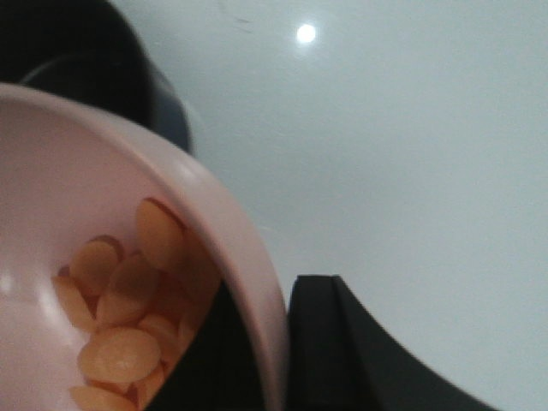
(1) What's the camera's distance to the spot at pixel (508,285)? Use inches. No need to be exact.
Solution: about 11 in
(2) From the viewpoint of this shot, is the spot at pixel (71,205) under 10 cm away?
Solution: no
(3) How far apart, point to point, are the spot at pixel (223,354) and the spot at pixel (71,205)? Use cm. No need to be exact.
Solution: about 9 cm
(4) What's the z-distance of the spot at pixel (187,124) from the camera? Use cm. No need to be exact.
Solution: about 32 cm
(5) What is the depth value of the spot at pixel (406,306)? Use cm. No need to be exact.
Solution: about 28 cm
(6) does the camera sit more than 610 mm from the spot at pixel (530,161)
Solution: no
